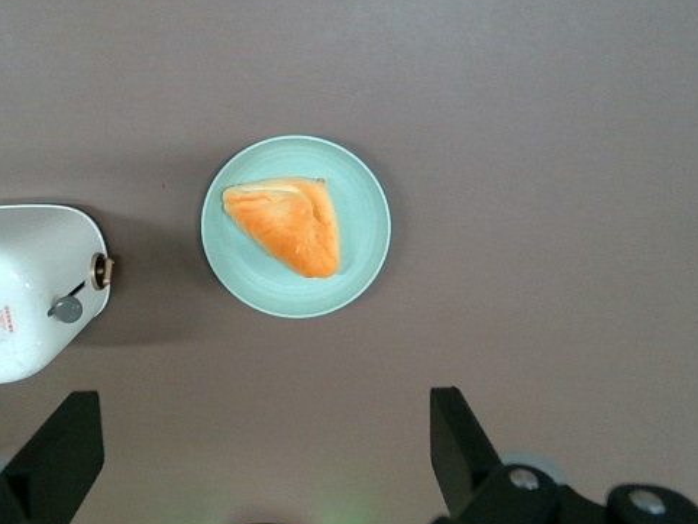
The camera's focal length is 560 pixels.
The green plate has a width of 200 mm.
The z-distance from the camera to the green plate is 617 mm.
